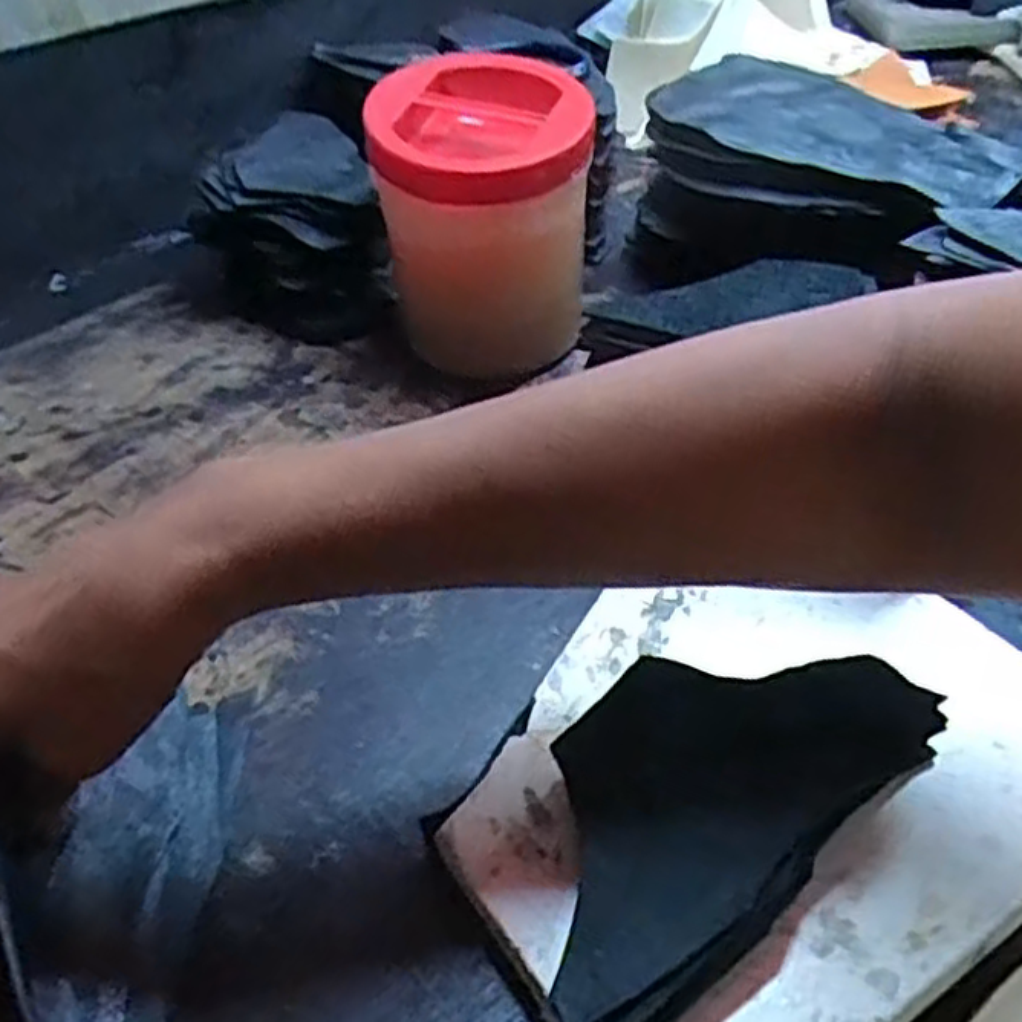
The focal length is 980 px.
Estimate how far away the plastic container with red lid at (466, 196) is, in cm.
55.0
